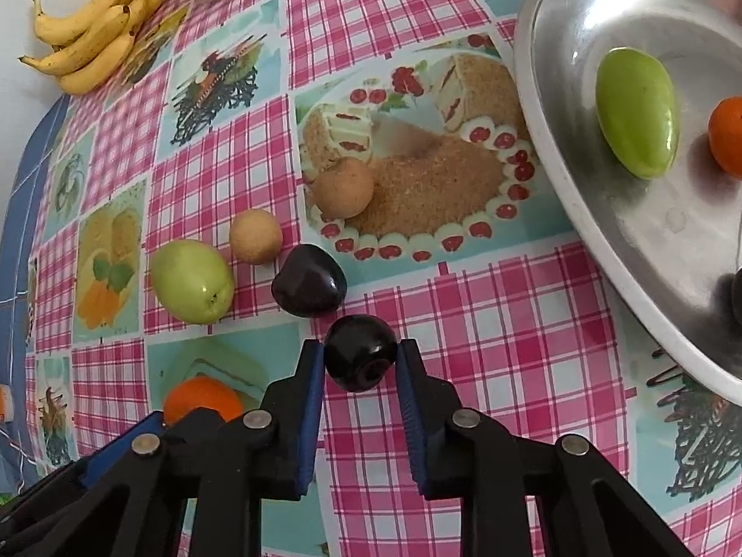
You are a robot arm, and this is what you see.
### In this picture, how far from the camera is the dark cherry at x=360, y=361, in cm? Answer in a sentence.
The dark cherry at x=360, y=361 is at a depth of 11.7 cm.

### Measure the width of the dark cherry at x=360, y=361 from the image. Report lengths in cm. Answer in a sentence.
The dark cherry at x=360, y=361 measures 2.5 cm across.

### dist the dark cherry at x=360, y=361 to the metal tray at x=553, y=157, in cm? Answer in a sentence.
The vector from the dark cherry at x=360, y=361 to the metal tray at x=553, y=157 has a length of 9.2 cm.

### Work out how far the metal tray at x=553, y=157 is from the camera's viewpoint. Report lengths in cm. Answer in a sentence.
The estimated depth of the metal tray at x=553, y=157 from the camera is 10.1 cm.

